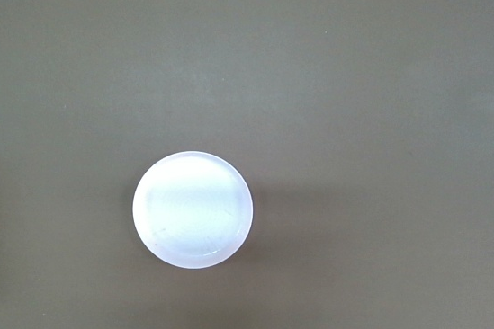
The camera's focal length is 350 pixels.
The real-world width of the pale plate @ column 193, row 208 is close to 18.5 cm.
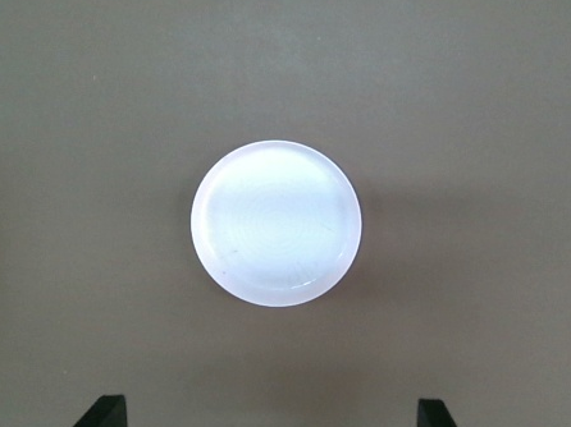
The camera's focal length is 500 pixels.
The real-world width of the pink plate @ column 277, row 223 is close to 18.3 cm.
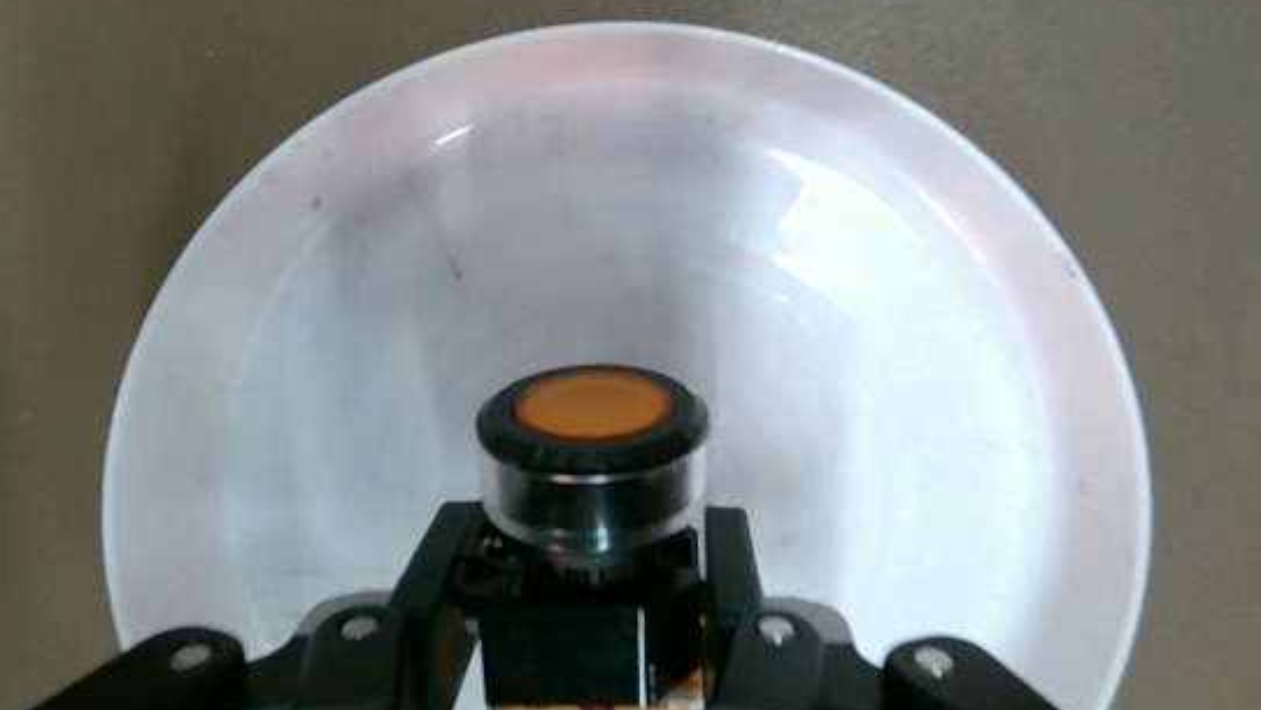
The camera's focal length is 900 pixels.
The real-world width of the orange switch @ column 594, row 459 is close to 3.1 cm.
